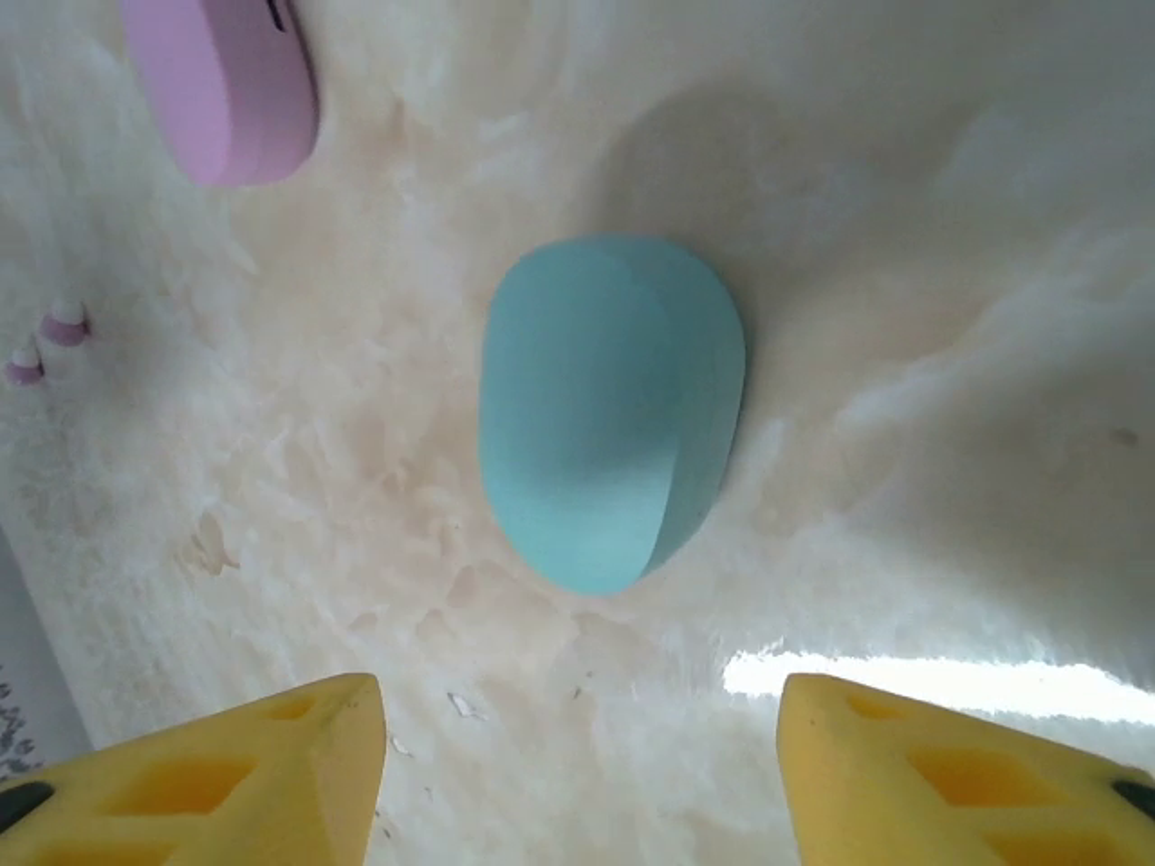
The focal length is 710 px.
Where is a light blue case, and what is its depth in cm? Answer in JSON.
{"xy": [616, 347], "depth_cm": 10.1}
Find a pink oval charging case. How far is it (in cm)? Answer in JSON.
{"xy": [222, 64], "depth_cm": 14.8}
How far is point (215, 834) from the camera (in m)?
0.057
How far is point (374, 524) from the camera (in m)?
0.208
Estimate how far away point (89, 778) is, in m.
0.065
